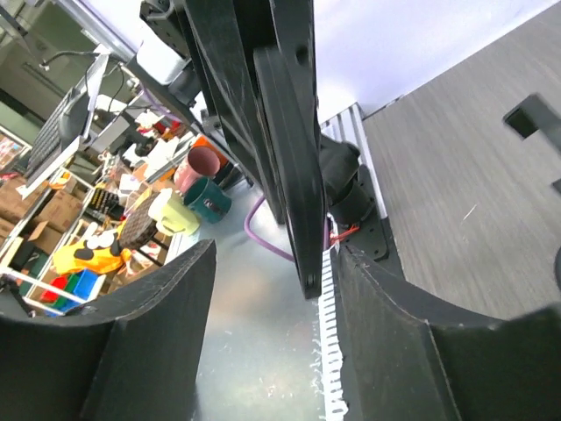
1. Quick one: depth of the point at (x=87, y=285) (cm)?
248.0 cm
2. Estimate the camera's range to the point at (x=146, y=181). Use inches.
55.4 in
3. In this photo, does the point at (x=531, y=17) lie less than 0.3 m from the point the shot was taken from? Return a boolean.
false
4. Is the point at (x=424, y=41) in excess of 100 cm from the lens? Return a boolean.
false
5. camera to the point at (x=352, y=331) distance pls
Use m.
0.117 m
